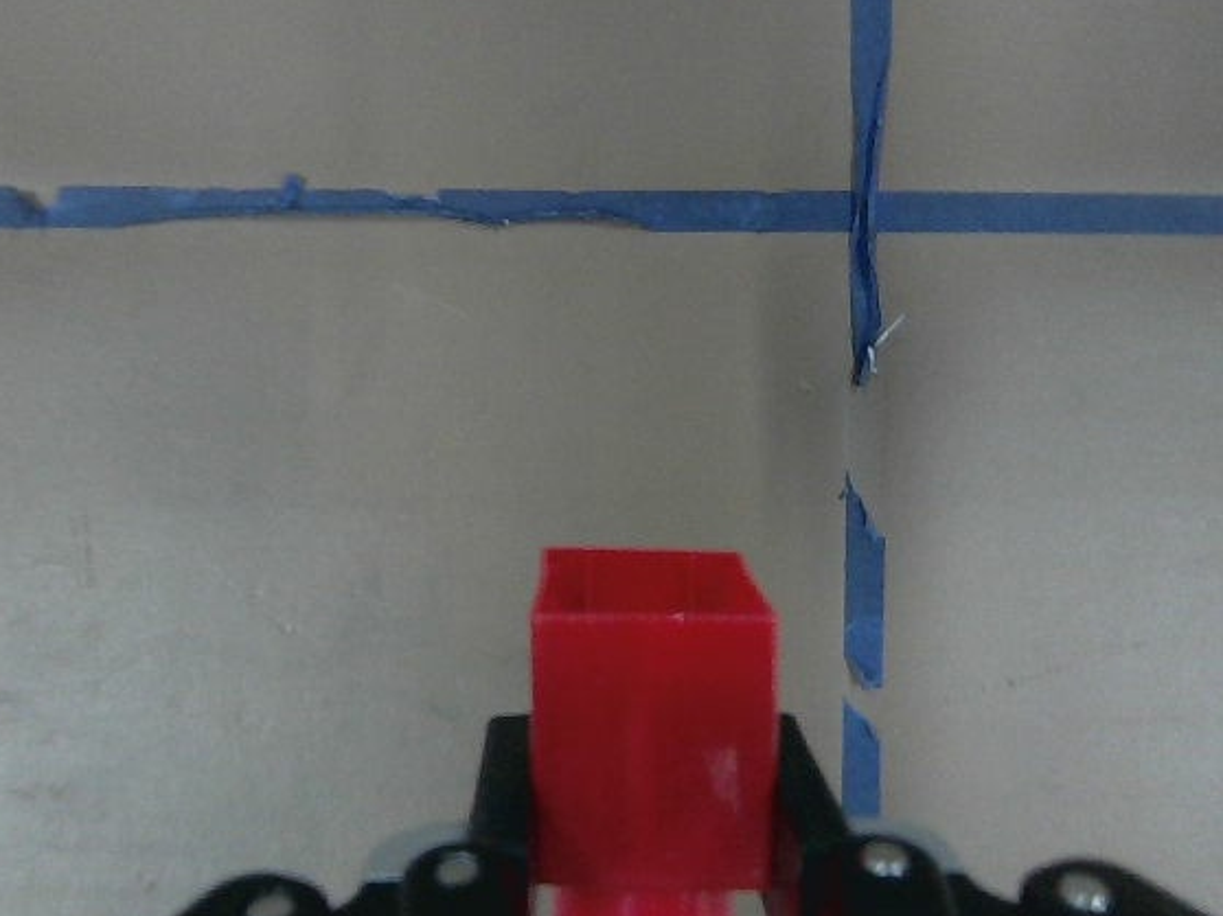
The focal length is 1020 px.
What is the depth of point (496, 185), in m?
0.247
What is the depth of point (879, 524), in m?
0.258
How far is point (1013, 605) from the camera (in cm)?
26.1
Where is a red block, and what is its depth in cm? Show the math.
Location: (652, 640)
Opposite edges: (531, 731), (776, 736)
Apparent size = √((776 − 531)² + (736 − 731)²) = 245 px
Physical size ≈ 3.0 cm
Depth = focal length × physical size ÷ apparent size = 1020 × 3.0 ÷ 245 = 12.5 cm
